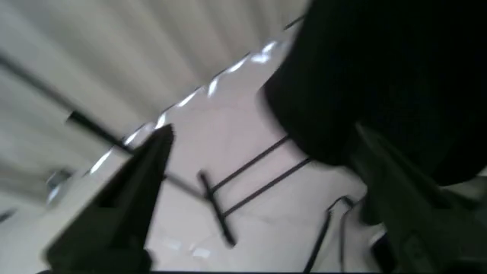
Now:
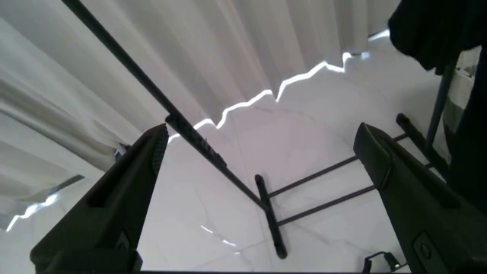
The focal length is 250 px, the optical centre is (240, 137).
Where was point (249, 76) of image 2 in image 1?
[177, 77]
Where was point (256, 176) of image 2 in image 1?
[200, 171]
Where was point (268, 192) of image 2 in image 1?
[212, 186]
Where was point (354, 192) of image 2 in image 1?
[289, 170]
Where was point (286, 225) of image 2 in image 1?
[232, 214]
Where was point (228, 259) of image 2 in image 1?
[180, 262]
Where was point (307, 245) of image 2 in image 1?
[252, 229]
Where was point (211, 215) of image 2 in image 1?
[158, 222]
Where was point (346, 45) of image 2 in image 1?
[264, 37]
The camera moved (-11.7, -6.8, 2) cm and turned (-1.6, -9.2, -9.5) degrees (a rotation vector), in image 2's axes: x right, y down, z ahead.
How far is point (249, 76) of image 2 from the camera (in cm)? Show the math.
Match in image 1: (177, 77)
Lens distortion: small
Without the rotation = (177, 77) rotated by (1.6, 9.2, 9.5) degrees = (229, 65)
Disparity in x = 229 - 249 = -20 px
Pixels from centre = 229 - 240 = -11 px
Depth = (focal length * move right - pixels from centre * move ahead) / disparity = (250 * (-11.7) - (-11) * 2) / (-20) = (-2925 - (-22)) / (-20) = -2903 / (-20) = 145.2 cm
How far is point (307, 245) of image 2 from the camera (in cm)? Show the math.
Match in image 1: (252, 229)
Lens distortion: small
Without the rotation = (252, 229) rotated by (1.6, 9.2, 9.5) degrees = (277, 227)
Disparity in x = 277 - 307 = -30 px
Pixels from centre = 277 - 240 = 37 px
Depth = (focal length * move right - pixels from centre * move ahead) / disparity = (250 * (-11.7) - 37 * 2) / (-30) = (-2925 - 74) / (-30) = -2999 / (-30) = 100.0 cm
